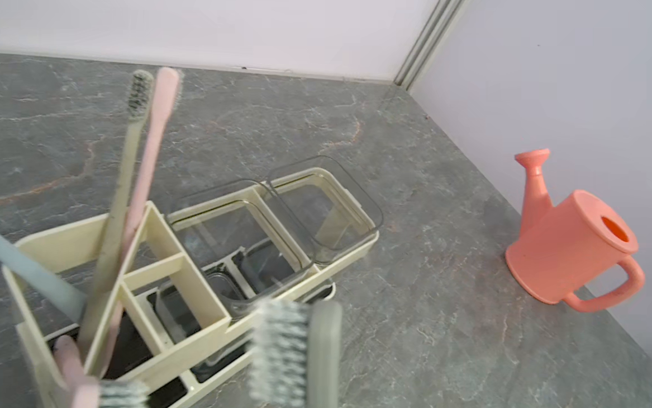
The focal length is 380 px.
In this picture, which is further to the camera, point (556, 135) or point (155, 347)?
point (556, 135)

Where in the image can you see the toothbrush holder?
(153, 271)

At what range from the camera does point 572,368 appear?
0.456m

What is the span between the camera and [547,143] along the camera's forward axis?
2.237 feet

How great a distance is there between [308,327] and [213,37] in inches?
21.76

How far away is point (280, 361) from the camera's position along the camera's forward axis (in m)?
0.080

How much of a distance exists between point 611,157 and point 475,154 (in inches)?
8.50

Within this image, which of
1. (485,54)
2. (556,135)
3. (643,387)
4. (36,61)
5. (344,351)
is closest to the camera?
(344,351)

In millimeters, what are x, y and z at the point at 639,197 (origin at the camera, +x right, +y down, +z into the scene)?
(480, -7, 600)

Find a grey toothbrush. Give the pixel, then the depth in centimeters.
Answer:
(323,344), 7.6 centimeters

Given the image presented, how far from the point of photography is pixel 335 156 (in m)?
0.530

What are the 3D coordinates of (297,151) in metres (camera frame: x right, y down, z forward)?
(-0.038, -0.063, 0.501)

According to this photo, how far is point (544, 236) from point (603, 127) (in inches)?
9.87

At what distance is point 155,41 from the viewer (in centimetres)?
50.4

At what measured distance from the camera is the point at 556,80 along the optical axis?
664mm

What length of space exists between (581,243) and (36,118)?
1.984 ft

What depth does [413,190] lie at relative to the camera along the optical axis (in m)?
0.564

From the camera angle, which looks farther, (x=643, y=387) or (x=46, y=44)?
(x=643, y=387)

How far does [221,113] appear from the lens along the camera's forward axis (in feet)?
1.578
